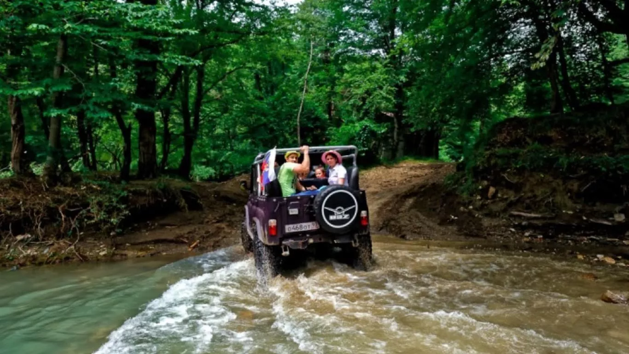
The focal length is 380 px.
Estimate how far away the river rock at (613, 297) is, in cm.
433.6
